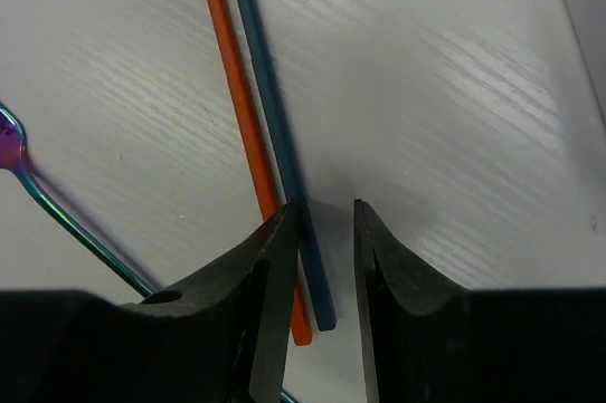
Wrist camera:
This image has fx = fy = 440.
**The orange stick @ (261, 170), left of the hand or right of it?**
Confirmed: left.

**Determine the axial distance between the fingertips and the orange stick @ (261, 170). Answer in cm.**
1.2 centimeters forward.

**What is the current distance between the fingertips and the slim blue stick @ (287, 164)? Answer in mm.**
I estimate 20 millimeters.

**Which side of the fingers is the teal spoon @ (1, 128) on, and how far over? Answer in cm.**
Approximately 11.5 centimeters to the left.

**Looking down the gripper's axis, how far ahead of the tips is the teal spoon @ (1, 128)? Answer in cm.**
Roughly 2.6 centimeters.

